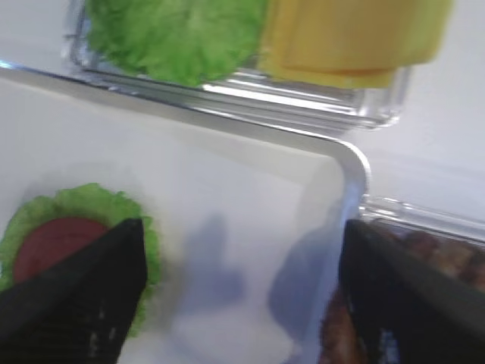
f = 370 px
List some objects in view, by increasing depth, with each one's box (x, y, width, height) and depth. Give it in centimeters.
1. yellow cheese slice: [258, 0, 194, 88]; 22.2 cm
2. green lettuce: [86, 0, 182, 86]; 24.1 cm
3. clear plastic container: [360, 197, 125, 51]; 24.2 cm
4. clear plastic container: [67, 0, 344, 129]; 24.9 cm
5. red tomato slice: [13, 218, 95, 65]; 25.6 cm
6. green lettuce: [0, 184, 161, 153]; 26.0 cm
7. white tray: [0, 68, 368, 296]; 27.5 cm

